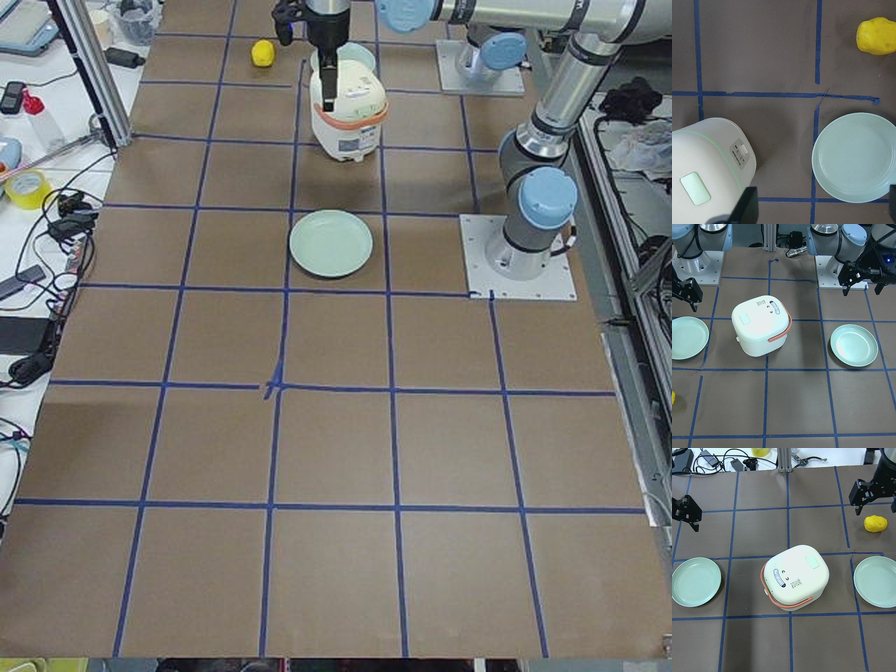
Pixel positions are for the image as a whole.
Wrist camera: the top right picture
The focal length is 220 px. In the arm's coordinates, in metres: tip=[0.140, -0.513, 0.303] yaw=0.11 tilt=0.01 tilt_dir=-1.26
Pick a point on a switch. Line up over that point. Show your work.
Switch: pixel (743, 149)
Where the gripper would land: (811, 124)
Gap right in the image ≈ -0.125 m
Gap up in the image ≈ -0.030 m
Image right, in the arm's axes = (cos(yaw), sin(yaw)) = (cos(0.11), sin(0.11)) = (0.994, 0.110)
Image up, in the arm's axes = (-sin(yaw), cos(yaw)) = (-0.110, 0.994)
Move = gap right × image right + gap up × image up = -0.125 × (0.994, 0.110) + (-0.030) × (-0.110, 0.994) = (-0.121, -0.044) m
Goal = tip + move = (0.140, -0.513) + (-0.121, -0.044) = (0.019, -0.557) m
Length of the move = √((-0.121)² + (-0.044)²) = 0.129 m
Lined up already (within 0.02 m)? 0.129 ≥ 0.02, so no
